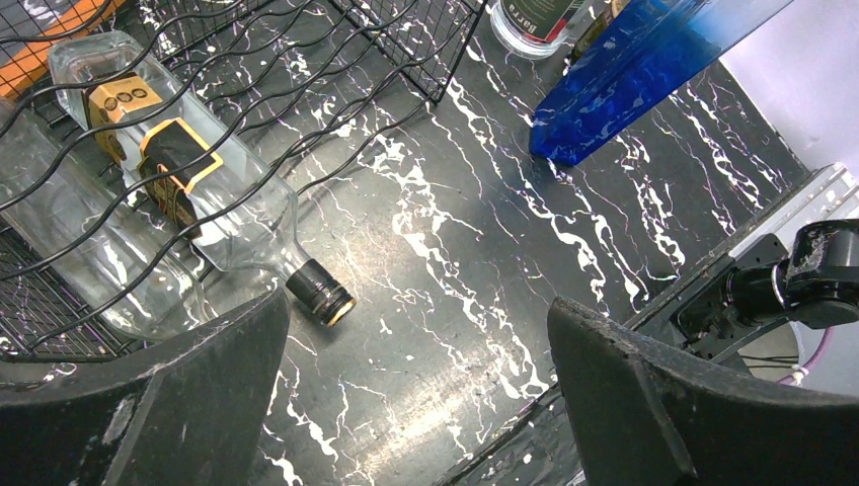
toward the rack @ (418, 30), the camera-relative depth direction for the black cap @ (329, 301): farther
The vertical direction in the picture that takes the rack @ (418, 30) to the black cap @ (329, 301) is down.
